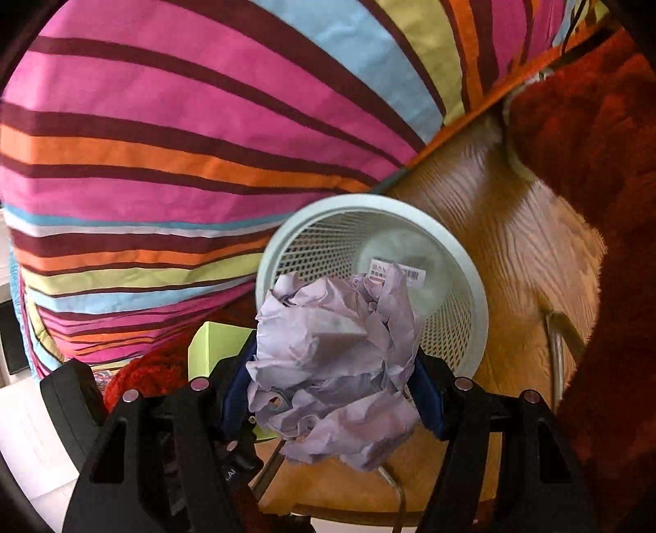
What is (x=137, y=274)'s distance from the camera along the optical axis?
168mm

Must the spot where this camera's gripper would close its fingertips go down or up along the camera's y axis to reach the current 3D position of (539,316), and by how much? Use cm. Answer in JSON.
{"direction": "down", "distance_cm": 4.8}

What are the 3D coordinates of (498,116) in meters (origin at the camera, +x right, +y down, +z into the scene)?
(0.281, -0.258, 0.295)

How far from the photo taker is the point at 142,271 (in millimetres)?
170

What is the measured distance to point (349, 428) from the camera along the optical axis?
0.067m

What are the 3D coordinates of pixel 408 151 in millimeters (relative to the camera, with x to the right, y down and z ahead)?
(80, -123, 233)

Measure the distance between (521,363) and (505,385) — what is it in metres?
0.060

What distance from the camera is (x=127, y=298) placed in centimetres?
18.0

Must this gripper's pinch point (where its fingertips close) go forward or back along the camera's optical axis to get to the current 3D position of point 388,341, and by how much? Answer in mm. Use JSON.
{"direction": "back", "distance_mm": 40}

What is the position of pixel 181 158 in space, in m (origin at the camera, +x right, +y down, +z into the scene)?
(-0.079, -0.058, 0.105)

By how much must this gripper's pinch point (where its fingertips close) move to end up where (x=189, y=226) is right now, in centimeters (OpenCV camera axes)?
(-10.3, -6.7, 2.8)

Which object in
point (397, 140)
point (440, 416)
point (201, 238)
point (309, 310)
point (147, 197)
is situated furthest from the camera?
point (397, 140)

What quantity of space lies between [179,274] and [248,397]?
0.170 metres

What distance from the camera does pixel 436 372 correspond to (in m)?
0.082

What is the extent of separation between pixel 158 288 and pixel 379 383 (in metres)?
0.220

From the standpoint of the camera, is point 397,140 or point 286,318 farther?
point 397,140

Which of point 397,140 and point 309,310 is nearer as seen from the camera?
point 309,310

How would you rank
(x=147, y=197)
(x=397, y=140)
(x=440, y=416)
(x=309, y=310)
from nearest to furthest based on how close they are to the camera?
(x=440, y=416), (x=309, y=310), (x=147, y=197), (x=397, y=140)

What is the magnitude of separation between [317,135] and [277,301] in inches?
4.33

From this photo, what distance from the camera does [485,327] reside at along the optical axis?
0.183 metres

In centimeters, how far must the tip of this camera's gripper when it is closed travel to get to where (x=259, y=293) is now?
17.9

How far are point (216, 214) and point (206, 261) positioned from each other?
0.237 ft

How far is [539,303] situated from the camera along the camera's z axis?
330mm

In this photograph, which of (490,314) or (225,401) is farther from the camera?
(490,314)

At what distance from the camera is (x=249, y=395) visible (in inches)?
3.23

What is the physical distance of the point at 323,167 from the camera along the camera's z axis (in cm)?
18.7

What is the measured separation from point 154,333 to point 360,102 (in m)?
0.367
